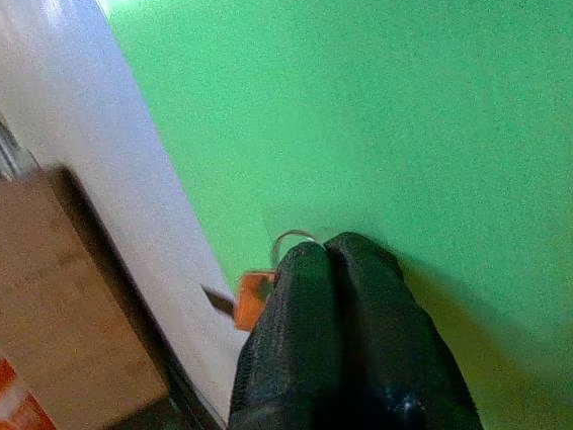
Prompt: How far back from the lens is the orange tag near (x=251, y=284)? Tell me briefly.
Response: The orange tag near (x=251, y=284) sits about 12.2 centimeters away.

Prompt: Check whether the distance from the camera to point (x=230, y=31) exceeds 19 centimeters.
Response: nope

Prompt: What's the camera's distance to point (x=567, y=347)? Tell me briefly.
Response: Around 6.9 centimeters.

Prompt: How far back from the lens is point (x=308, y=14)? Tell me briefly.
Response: The depth is 7.8 centimeters.

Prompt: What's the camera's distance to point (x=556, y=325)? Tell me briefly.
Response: Its depth is about 6.9 centimeters.

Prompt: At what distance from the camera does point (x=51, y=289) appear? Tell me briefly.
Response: 59.8 centimeters, roughly.

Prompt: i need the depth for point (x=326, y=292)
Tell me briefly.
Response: Roughly 7.5 centimeters from the viewpoint.

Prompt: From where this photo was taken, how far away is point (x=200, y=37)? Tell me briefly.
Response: Roughly 10.8 centimeters from the viewpoint.

